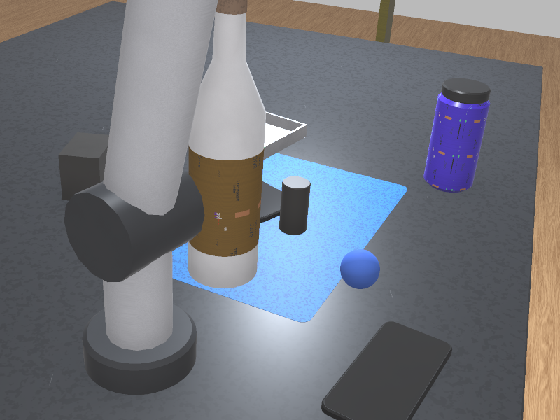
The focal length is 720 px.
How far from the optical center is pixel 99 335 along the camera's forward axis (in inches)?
24.80

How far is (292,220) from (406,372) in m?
0.265

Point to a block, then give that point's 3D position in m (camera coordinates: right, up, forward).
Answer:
[82,163], at (-0.242, 0.057, 0.883)

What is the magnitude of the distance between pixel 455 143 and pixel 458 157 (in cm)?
2.1

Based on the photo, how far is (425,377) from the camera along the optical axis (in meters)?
0.649

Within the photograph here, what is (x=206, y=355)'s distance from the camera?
0.668m

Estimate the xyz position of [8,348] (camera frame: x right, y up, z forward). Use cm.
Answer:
(-25.0, -12.7, 65.9)

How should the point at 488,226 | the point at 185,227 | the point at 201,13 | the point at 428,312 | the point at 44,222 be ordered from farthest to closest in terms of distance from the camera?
the point at 488,226 > the point at 44,222 > the point at 428,312 > the point at 185,227 > the point at 201,13

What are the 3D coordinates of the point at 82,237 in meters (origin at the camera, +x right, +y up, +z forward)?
(-0.156, -0.022, 0.568)

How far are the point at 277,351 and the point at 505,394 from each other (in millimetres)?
211

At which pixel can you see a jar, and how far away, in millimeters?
[457,134], 953 millimeters

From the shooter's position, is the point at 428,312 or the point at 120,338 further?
the point at 428,312

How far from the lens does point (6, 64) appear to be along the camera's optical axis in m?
1.353

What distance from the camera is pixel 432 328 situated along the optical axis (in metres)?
0.727

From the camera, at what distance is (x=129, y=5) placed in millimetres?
467

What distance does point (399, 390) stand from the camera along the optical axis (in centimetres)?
63.2

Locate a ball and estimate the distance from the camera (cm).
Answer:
[360,269], 75.3 cm

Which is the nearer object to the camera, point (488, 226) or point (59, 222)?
point (59, 222)

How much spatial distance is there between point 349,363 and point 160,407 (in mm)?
180

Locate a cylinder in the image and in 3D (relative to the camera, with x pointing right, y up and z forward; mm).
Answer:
(294, 205), at (17, 5, 849)

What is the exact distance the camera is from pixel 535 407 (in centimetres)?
173.2
